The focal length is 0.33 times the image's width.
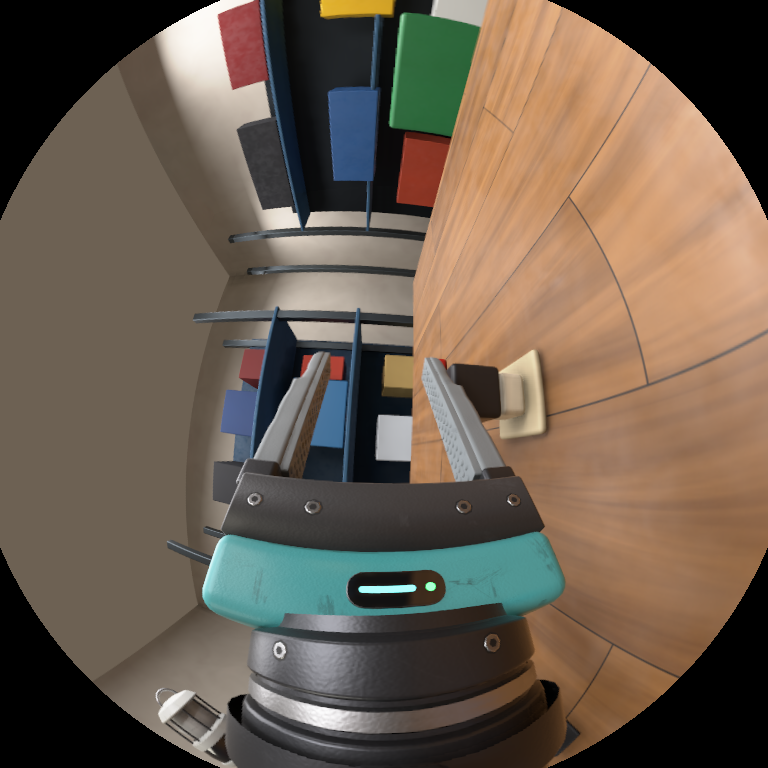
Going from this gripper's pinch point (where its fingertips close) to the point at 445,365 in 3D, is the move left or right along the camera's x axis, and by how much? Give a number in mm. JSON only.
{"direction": "right", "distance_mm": 52}

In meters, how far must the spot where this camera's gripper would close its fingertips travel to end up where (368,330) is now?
2.55

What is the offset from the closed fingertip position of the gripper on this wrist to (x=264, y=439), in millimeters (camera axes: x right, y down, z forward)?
(-40, 33, -82)

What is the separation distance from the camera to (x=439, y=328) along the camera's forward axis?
0.49 m

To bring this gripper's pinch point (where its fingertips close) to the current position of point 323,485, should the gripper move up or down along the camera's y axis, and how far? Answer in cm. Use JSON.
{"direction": "down", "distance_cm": 3.8}

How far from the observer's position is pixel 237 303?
265.5 centimetres

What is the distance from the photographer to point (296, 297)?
271.1 centimetres

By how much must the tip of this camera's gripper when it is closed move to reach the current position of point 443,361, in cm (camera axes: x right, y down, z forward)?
(5.1, -0.5, 2.3)

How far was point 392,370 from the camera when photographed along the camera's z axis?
1.63 metres

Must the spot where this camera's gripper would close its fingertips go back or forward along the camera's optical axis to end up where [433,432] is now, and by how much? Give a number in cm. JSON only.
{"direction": "forward", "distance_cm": 32.4}

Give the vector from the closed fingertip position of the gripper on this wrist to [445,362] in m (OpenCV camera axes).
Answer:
(0.052, -0.005, 0.024)

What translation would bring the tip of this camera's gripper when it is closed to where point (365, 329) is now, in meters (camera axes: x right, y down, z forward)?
(-0.194, -0.572, 2.481)

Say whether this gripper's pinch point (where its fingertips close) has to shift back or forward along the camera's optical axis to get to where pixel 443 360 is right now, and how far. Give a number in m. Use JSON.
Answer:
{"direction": "forward", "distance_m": 0.024}

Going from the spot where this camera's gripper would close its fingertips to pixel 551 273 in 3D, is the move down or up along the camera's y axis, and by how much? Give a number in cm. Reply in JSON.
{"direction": "up", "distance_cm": 7.2}

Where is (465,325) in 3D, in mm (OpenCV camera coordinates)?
(118, -84, 344)

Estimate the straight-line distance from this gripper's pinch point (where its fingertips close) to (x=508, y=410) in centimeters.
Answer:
10.3

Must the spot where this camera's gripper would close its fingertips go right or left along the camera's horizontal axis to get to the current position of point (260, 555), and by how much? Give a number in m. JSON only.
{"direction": "left", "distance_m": 0.021}
